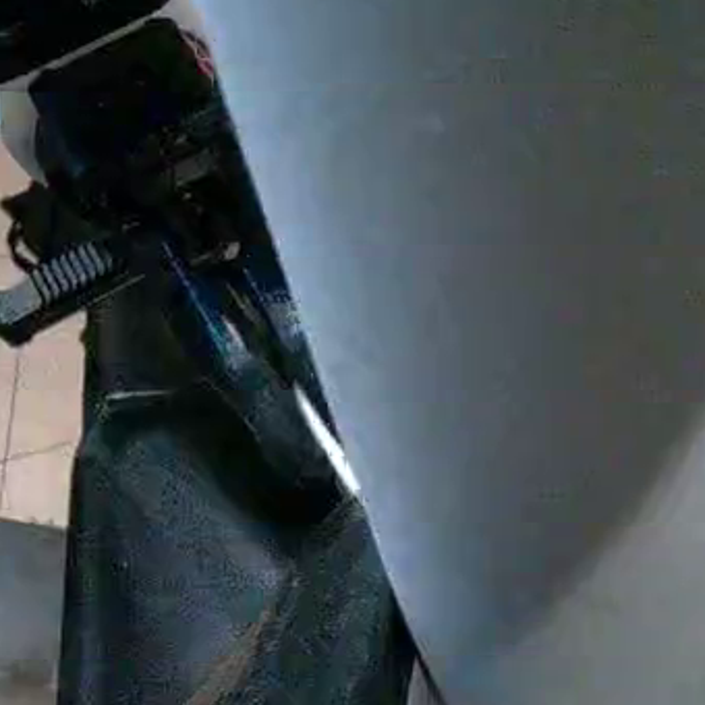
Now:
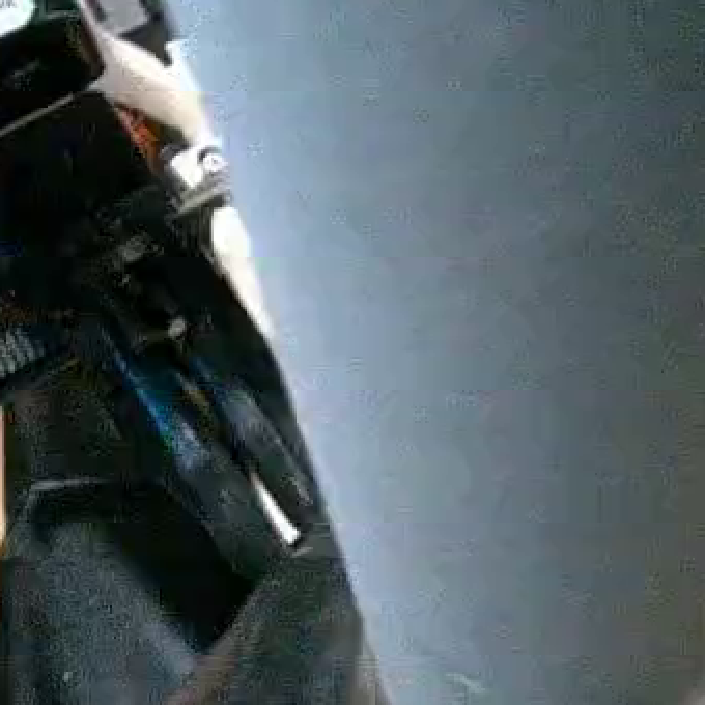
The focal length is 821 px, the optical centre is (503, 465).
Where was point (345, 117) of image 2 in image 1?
out of view
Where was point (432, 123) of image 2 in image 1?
out of view
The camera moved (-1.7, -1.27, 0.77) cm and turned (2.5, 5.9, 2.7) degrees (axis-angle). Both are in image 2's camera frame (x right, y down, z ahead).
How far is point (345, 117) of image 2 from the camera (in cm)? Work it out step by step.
In image 1: out of view, so can't triangulate
Depth by eye ≈ 3.9 cm
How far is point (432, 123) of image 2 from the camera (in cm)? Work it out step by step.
In image 1: out of view, so can't triangulate
Depth by eye ≈ 3.8 cm
